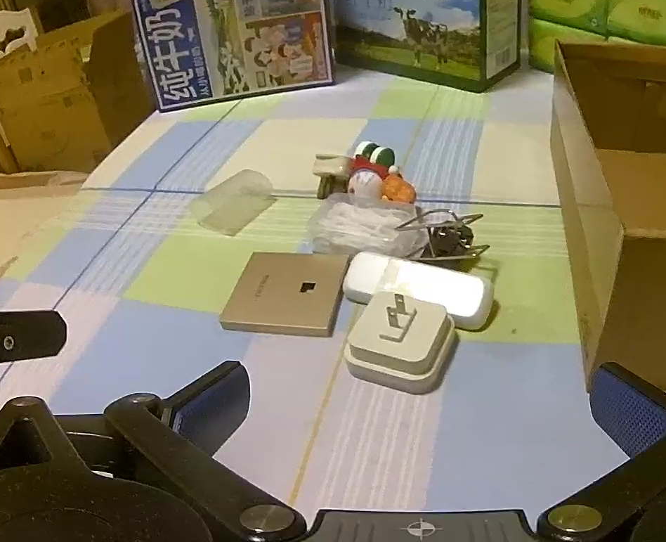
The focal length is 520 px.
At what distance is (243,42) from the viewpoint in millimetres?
708

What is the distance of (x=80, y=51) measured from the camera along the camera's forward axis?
1.164 metres

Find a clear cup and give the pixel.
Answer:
[232,202]

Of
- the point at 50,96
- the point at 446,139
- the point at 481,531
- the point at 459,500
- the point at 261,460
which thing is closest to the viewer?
the point at 481,531

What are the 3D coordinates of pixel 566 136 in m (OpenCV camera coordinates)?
(0.194, -0.113, 0.401)

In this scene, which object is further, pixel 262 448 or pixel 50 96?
pixel 50 96

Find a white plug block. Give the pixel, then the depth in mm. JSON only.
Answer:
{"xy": [401, 341], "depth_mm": 341}

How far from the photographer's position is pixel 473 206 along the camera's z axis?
1.603 feet

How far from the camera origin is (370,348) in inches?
13.41

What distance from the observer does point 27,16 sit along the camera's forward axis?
1.412 m

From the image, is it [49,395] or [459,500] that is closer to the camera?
[459,500]

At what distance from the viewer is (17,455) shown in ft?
0.247

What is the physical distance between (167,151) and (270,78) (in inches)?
7.60

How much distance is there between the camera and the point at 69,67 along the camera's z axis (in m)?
1.185

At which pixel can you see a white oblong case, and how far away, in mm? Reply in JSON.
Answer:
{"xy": [417, 294], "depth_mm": 385}

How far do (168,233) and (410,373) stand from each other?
318 mm

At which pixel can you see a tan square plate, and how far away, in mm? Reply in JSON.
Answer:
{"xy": [286, 292], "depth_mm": 424}

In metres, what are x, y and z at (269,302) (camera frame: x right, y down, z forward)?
(-0.051, 0.025, 0.417)

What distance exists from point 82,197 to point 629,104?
0.668 m

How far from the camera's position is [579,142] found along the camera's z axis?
338mm

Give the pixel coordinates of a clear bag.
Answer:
[352,223]

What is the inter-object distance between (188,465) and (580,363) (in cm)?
32.2
